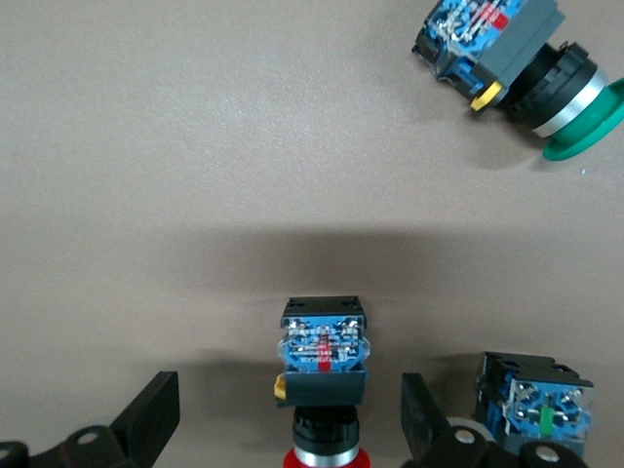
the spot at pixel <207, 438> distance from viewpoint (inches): 7
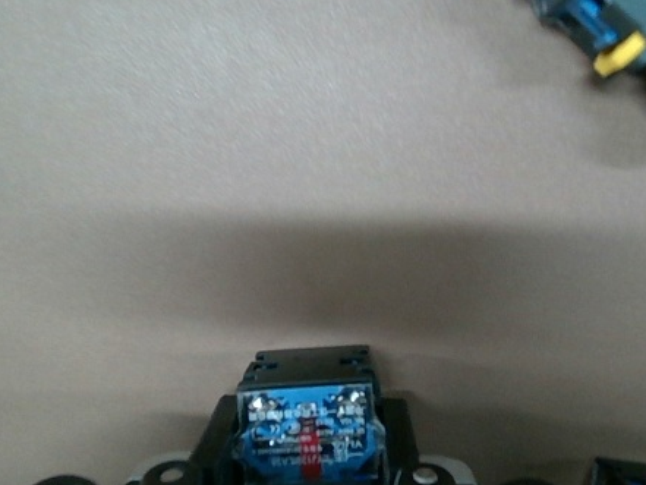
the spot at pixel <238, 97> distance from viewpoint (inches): 6
